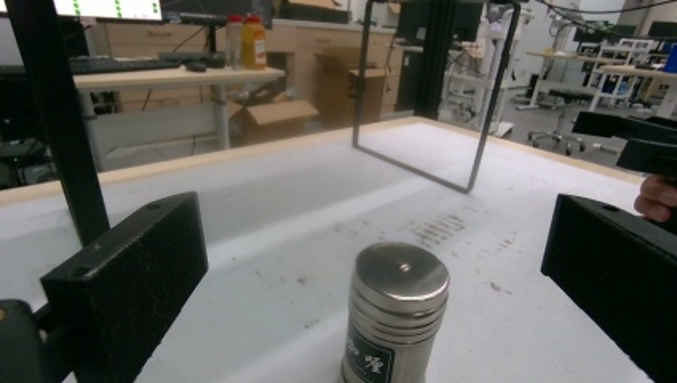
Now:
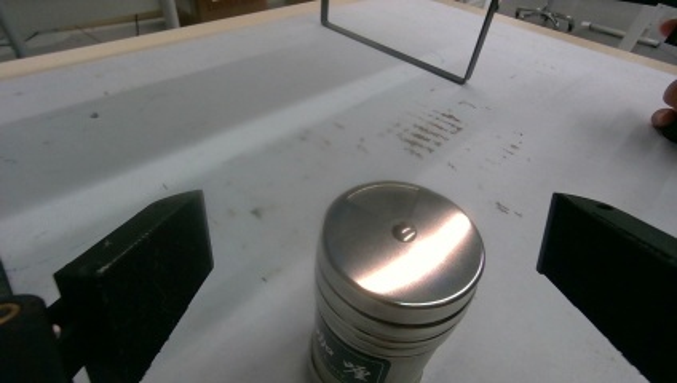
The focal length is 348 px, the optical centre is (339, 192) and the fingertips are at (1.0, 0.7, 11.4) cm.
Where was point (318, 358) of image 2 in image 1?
[347, 366]
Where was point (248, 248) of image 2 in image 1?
[294, 304]
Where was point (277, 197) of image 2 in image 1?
[316, 270]
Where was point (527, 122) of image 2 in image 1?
[520, 223]
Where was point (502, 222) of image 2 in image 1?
[494, 297]
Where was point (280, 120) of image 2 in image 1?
[319, 216]
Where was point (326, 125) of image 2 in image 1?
[355, 221]
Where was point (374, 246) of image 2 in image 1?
[386, 272]
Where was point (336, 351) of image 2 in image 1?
[360, 350]
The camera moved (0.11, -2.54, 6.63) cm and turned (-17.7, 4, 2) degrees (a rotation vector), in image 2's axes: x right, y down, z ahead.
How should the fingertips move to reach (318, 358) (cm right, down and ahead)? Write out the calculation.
In image 1: (347, 366)
Lens distortion: small
Without the rotation = (347, 366) rotated by (17.7, -4, -2) degrees = (327, 246)
Shift in y = 246 - 358 = -112 px
Pixels from centre = 246 - 192 = 54 px
Depth = (focal length * move down - pixels from centre * move ahead) / shift = (348 * (-2.54) - 54 * 6.63) / (-112) = (-883.92 - 358.02) / (-112) = -1241.94 / (-112) = 11.1 cm
Right of the camera = (x - centre x) * depth / focal length = (318 - 339) * 11.1 / 348 = -0.7 cm
Down from the camera = (y - centre y) * depth / focal length = (358 - 192) * 11.1 / 348 = 5.3 cm
Offset = (right, down, depth) - fingertips = (-0.7, 5.3, 11.1) - (1.0, 0.7, 11.4) = (-1.7, 4.6, -0.3) cm
Between the fingers? no
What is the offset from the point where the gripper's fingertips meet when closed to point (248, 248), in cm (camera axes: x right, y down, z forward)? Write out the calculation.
In image 1: (294, 304)
Lens distortion: small
Without the rotation = (294, 304) rotated by (17.7, -4, -2) degrees = (274, 195)
Shift in y = 195 - 248 = -53 px
Pixels from centre = 195 - 192 = 3 px
Depth = (focal length * move down - pixels from centre * move ahead) / shift = (348 * (-2.54) - 3 * 6.63) / (-53) = (-883.92 - 19.89) / (-53) = -903.81 / (-53) = 17.1 cm
Right of the camera = (x - centre x) * depth / focal length = (248 - 339) * 17.1 / 348 = -4.5 cm
Down from the camera = (y - centre y) * depth / focal length = (248 - 192) * 17.1 / 348 = 2.8 cm
Offset = (right, down, depth) - fingertips = (-4.5, 2.8, 17.1) - (1.0, 0.7, 11.4) = (-5.5, 2.1, 5.7) cm
Between the fingers? no
